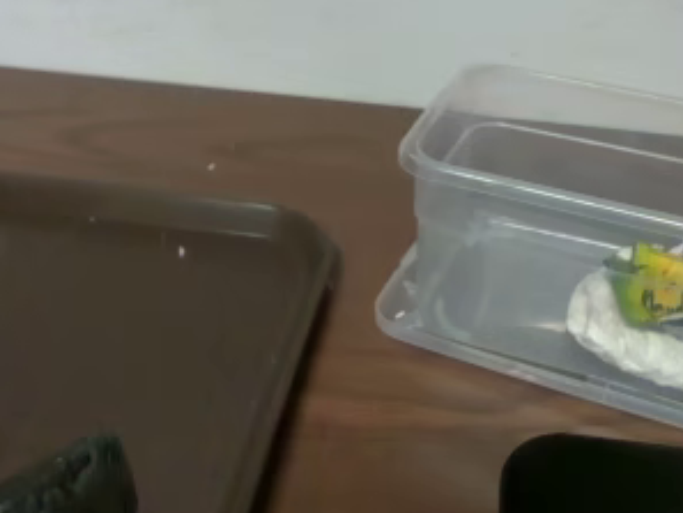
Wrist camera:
The 3D distance between the tub @ (493, 215) and the spot at pixel (392, 189) comes to 7.4 in.
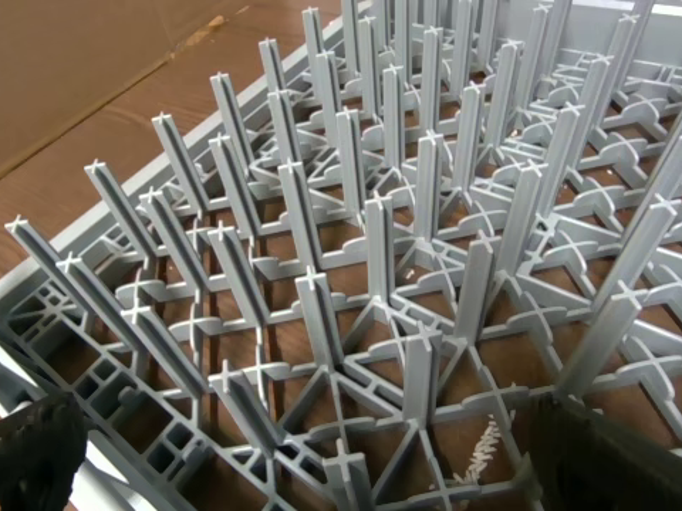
The 3D distance between the grey dish rack @ (414, 256) and the spot at pixel (390, 104) comes to 4.1 in.
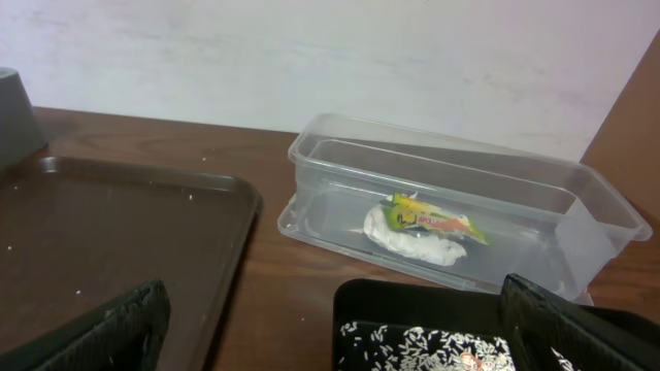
The 3D distance between the spot at pixel (526, 253) and the black tray @ (421, 307) comes to 7.5 in.
